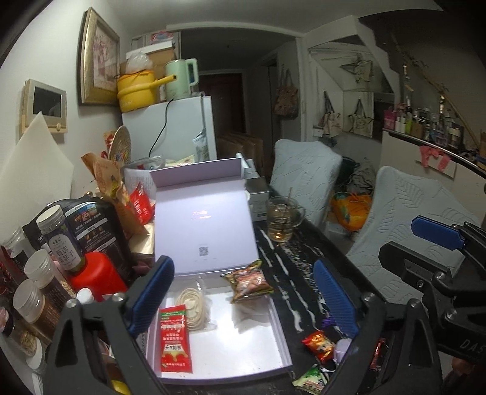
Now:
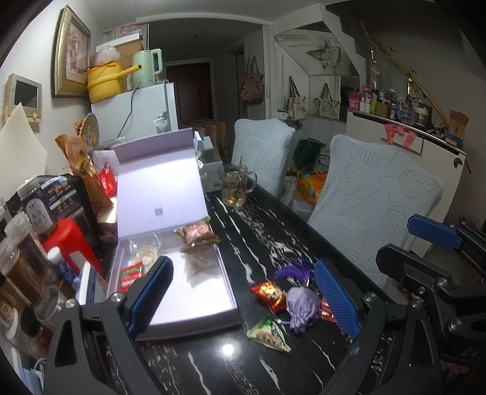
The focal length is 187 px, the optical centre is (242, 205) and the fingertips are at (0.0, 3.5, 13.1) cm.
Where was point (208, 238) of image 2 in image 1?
[262, 289]
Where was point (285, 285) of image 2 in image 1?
[333, 335]
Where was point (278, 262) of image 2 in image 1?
[326, 309]
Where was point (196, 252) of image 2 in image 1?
[247, 301]
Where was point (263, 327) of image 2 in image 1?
[310, 377]
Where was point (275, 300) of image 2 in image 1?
[324, 352]
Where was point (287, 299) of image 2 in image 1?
[335, 351]
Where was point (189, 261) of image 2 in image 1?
[237, 307]
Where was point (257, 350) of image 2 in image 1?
out of view
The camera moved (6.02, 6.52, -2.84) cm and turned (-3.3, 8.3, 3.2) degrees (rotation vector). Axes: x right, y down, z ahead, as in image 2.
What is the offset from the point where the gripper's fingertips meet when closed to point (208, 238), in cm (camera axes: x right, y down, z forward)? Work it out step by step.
Match in image 1: (262, 289)
Lens distortion: too large to triangulate
Depth by eye ≈ 33.5 cm
Right of the camera = (x - centre x) · depth / focal length = (208 - 242) · 33.5 / 187 = -6.1 cm
Down from the camera = (y - centre y) · depth / focal length = (238 - 205) · 33.5 / 187 = 5.9 cm
From the fingertips = (right, down, depth) - fingertips = (-6.1, 5.9, 33.5) - (0.0, 3.5, 13.1) = (-6.1, 2.4, 20.4) cm
Is that point where the fingertips would close? no
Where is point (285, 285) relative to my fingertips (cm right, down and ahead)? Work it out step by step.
Match in image 1: (333, 335)
Lens distortion: too large to triangulate
Depth by eye ≈ 32.2 cm
Right of the camera ≈ 8.3 cm
Down from the camera ≈ 15.0 cm
From the fingertips = (right, down, depth) - fingertips = (8.3, 15.0, 32.2) - (0.0, 3.5, 13.1) = (8.3, 11.5, 19.1) cm
Is that point where the fingertips would close? no
